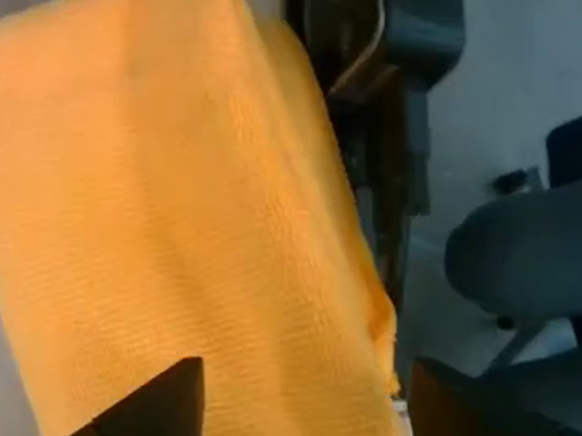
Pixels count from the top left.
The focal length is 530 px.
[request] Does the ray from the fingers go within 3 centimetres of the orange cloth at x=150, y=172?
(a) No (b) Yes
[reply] a
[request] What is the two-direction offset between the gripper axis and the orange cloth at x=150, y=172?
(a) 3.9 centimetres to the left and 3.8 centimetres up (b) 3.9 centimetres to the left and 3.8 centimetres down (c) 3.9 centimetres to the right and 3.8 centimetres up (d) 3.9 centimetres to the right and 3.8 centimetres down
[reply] a
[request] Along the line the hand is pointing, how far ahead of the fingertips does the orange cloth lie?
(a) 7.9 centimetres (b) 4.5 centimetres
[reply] b
